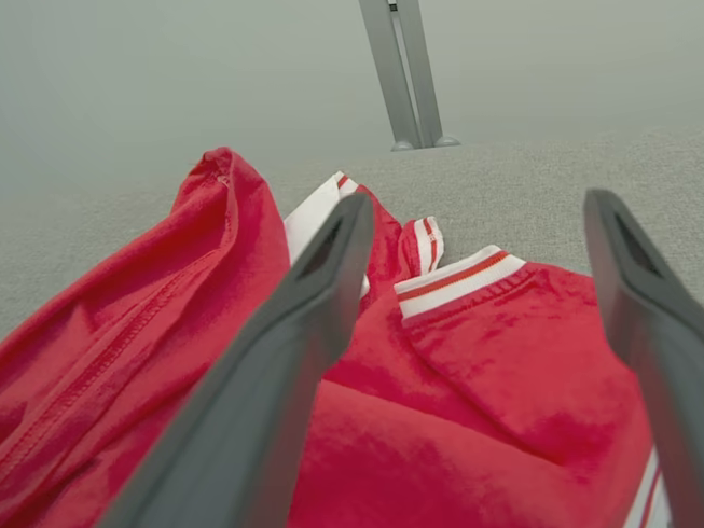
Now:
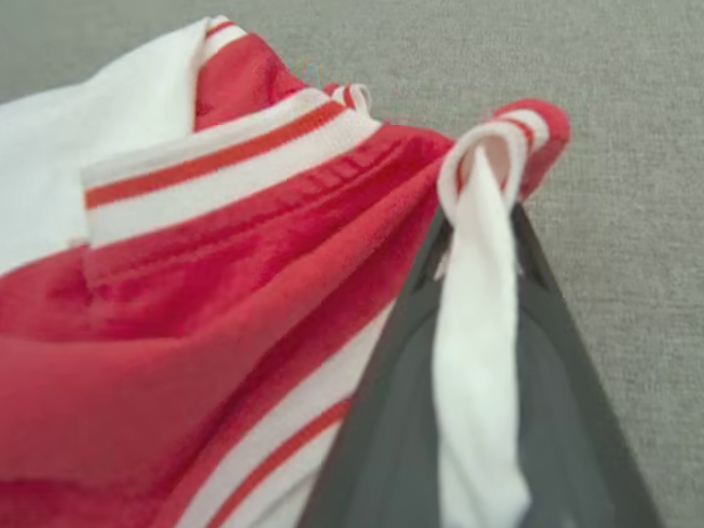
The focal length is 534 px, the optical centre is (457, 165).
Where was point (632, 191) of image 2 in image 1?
[579, 259]
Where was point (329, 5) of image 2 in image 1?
[398, 186]
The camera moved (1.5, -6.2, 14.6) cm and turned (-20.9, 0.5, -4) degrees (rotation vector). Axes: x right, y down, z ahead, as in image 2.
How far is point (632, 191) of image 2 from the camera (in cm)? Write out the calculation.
Match in image 1: (579, 259)
Lens distortion: small
Without the rotation = (579, 259) rotated by (20.9, -0.5, 4) degrees = (574, 70)
Shift in y = 70 - 191 = -121 px
Pixels from centre = 70 - 165 = -95 px
Depth = (focal length * move down - pixels from centre * move ahead) / shift = (534 * (-6.2) - (-95) * 14.6) / (-121) = (-3310.8 - (-1387)) / (-121) = -1923.8 / (-121) = 15.9 cm
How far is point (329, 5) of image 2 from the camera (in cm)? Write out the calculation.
Match in image 1: (398, 186)
Lens distortion: small
Without the rotation = (398, 186) rotated by (20.9, -0.5, 4) degrees = (396, -20)
Shift in x = 396 - 329 = 67 px
Pixels from centre = 396 - 457 = -61 px
Depth = (focal length * move right - pixels from centre * move ahead) / shift = (534 * 1.5 - (-61) * 14.6) / 67 = (801 - (-890.6)) / 67 = 1691.6 / 67 = 25.2 cm
